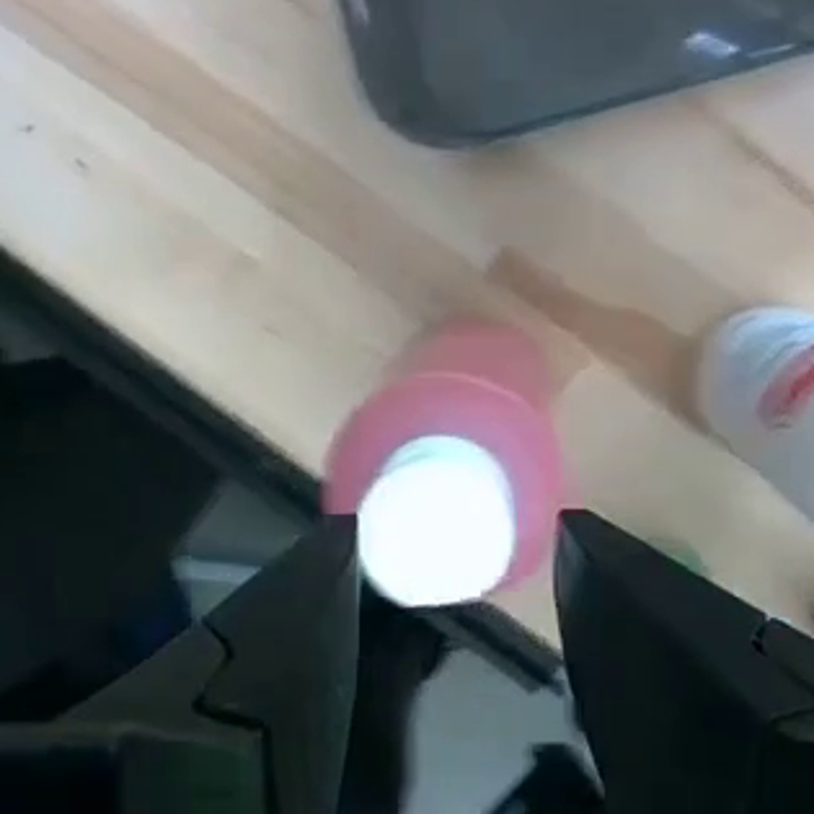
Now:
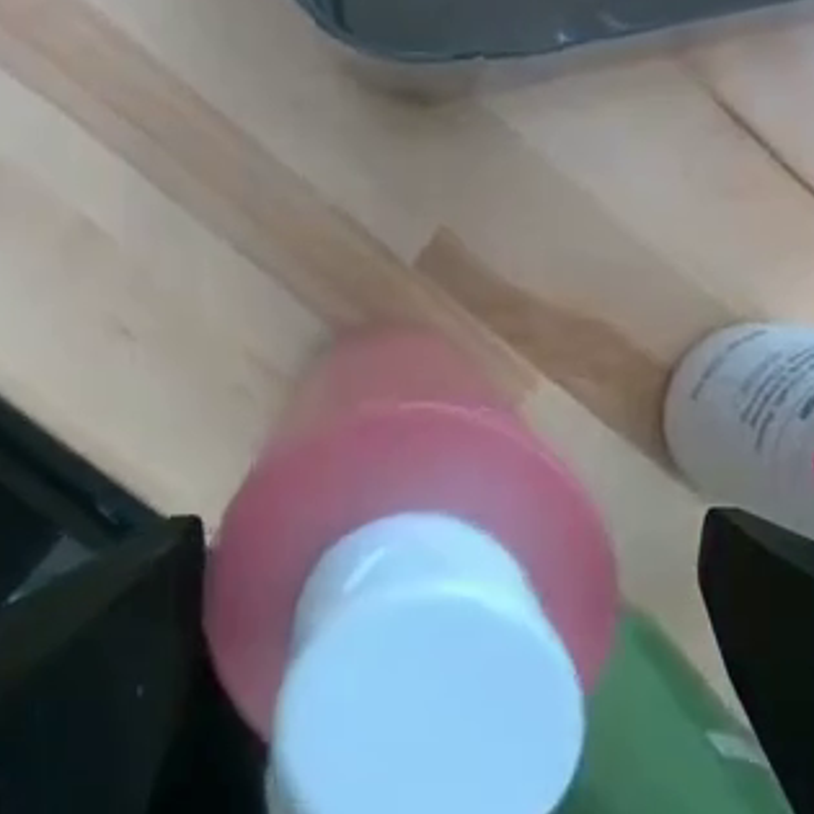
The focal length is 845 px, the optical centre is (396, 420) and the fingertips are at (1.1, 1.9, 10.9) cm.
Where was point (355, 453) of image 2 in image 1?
[407, 411]
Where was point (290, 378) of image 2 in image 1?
[392, 359]
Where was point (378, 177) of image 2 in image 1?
[456, 211]
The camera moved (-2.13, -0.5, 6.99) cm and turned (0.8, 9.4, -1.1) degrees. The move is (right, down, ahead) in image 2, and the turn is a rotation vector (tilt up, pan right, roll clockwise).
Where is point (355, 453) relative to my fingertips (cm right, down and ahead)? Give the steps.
In image 1: (407, 411)
Lens distortion: small
With the camera's turn undone = (407, 411) rotated by (-0.8, -9.4, 1.1) degrees = (267, 422)
Shift in x = 267 - 355 = -88 px
Pixels from centre = 267 - 396 = -129 px
Depth = (focal length * move right - pixels from centre * move ahead) / shift = (845 * (-2.13) - (-129) * 6.99) / (-88) = (-1799.85 - (-901.71)) / (-88) = -898.14 / (-88) = 10.2 cm
Right of the camera = (x - centre x) * depth / focal length = (355 - 396) * 10.2 / 845 = -0.5 cm
Down from the camera = (y - centre y) * depth / focal length = (453 - 420) * 10.2 / 845 = 0.4 cm
Offset = (right, down, depth) - fingertips = (-0.5, 0.4, 10.2) - (1.1, 1.9, 10.9) = (-1.6, -1.5, -0.7) cm
Between the fingers? maybe
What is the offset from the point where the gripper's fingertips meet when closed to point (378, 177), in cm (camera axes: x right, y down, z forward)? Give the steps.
In image 1: (456, 211)
Lens distortion: small
With the camera's turn undone = (456, 211) rotated by (-0.8, -9.4, 1.1) degrees = (321, 223)
Shift in x = 321 - 378 = -57 px
Pixels from centre = 321 - 396 = -75 px
Depth = (focal length * move right - pixels from centre * move ahead) / shift = (845 * (-2.13) - (-75) * 6.99) / (-57) = (-1799.85 - (-524.25)) / (-57) = -1275.6 / (-57) = 22.4 cm
Right of the camera = (x - centre x) * depth / focal length = (378 - 396) * 22.4 / 845 = -0.5 cm
Down from the camera = (y - centre y) * depth / focal length = (177 - 420) * 22.4 / 845 = -6.4 cm
Offset = (right, down, depth) - fingertips = (-0.5, -6.4, 22.4) - (1.1, 1.9, 10.9) = (-1.6, -8.3, 11.5) cm
Between the fingers? no
